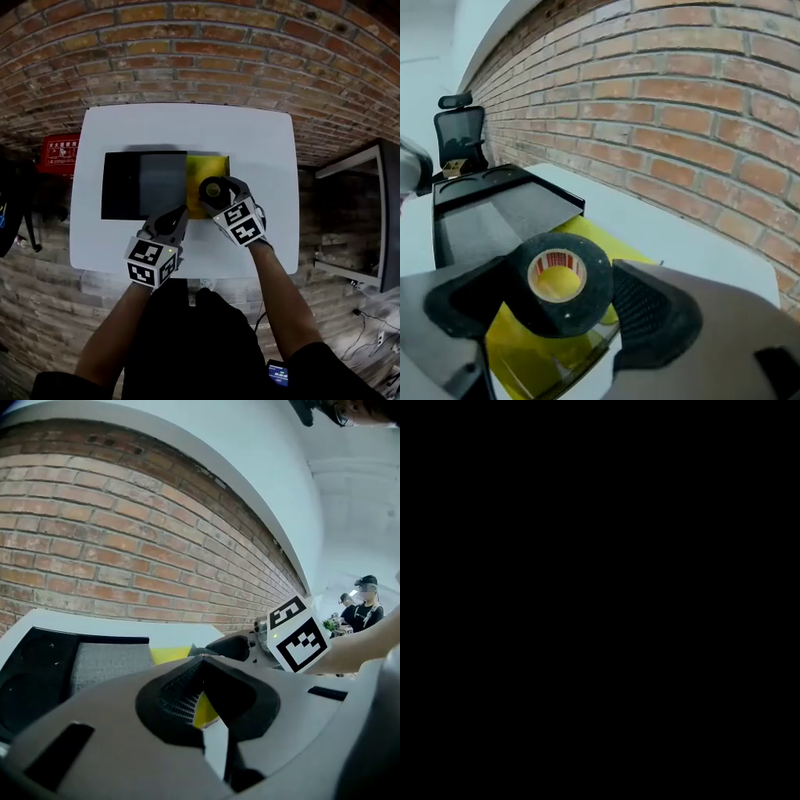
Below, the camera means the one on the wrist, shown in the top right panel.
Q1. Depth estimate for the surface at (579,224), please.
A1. 23.2 centimetres.

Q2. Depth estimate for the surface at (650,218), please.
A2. 34.5 centimetres.

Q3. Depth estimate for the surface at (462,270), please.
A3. 6.1 centimetres.

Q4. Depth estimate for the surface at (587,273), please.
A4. 10.7 centimetres.

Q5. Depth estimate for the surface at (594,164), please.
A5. 45.3 centimetres.

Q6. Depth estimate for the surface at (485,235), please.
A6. 14.7 centimetres.

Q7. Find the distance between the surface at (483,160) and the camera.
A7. 88.8 centimetres.

